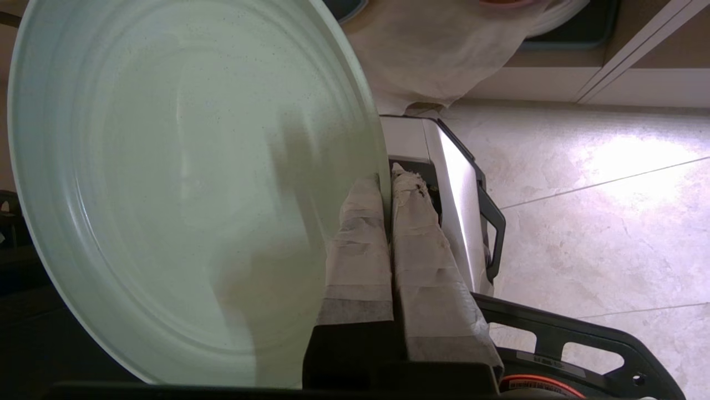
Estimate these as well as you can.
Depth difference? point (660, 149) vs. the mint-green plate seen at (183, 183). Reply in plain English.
Close to 60.7 cm.

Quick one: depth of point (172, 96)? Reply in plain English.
Estimated at 17.5 cm.

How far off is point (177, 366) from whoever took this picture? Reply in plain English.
Looks like 18.9 cm.

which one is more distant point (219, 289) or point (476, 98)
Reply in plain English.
Point (476, 98) lies farther out.

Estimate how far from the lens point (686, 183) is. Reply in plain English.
Close to 78.6 cm.

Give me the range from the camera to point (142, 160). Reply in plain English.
That's 19.0 cm.

